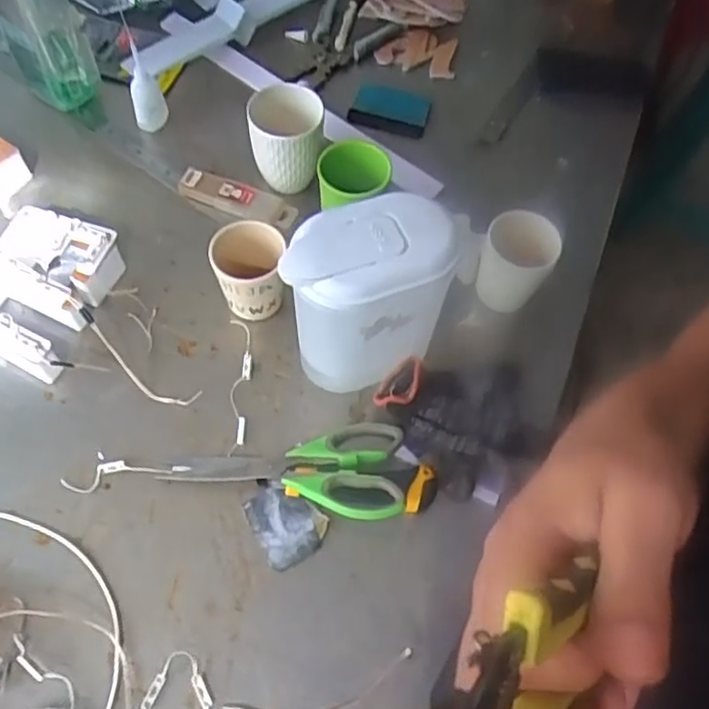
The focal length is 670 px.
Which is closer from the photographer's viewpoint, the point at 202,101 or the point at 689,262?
the point at 202,101

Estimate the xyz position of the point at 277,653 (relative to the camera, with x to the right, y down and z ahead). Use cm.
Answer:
(-6.4, 24.7, 55.3)

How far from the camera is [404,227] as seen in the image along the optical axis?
514mm

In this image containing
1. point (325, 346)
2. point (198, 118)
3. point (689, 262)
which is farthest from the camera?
point (689, 262)

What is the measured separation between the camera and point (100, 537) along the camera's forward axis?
584mm

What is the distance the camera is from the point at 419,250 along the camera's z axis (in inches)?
19.94

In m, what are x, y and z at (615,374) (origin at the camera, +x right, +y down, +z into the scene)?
(0.742, 0.058, 1.896)

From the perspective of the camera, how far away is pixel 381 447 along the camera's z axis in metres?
0.625

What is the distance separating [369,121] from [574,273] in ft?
1.420

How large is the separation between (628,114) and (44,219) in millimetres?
740

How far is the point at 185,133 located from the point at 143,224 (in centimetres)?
15.5

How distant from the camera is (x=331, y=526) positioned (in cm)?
59.8

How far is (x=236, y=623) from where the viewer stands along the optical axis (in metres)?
0.560

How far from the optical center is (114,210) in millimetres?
751

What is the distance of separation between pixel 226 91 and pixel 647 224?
45.24 inches

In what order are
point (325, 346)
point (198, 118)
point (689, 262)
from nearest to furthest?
1. point (325, 346)
2. point (198, 118)
3. point (689, 262)

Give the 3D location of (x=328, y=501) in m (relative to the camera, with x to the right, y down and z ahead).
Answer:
(-0.022, 0.125, 0.570)

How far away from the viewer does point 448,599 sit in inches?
22.84

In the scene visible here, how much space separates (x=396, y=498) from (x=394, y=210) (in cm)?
24.3

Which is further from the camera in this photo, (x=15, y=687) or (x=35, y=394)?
(x=35, y=394)

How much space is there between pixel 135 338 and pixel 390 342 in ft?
0.886

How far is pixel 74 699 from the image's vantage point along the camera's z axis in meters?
0.527
